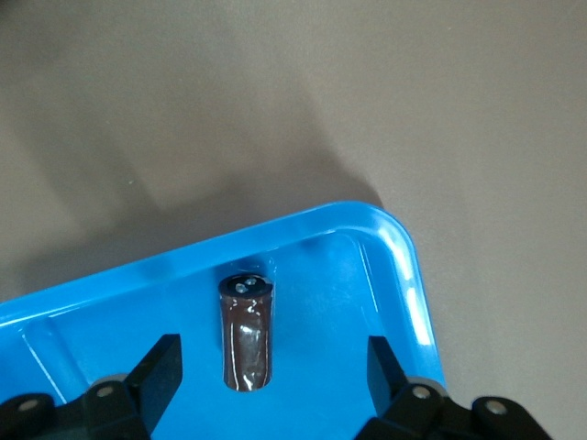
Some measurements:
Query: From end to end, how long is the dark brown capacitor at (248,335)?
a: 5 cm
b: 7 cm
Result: b
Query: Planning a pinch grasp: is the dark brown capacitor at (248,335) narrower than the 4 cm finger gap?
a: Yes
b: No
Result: a
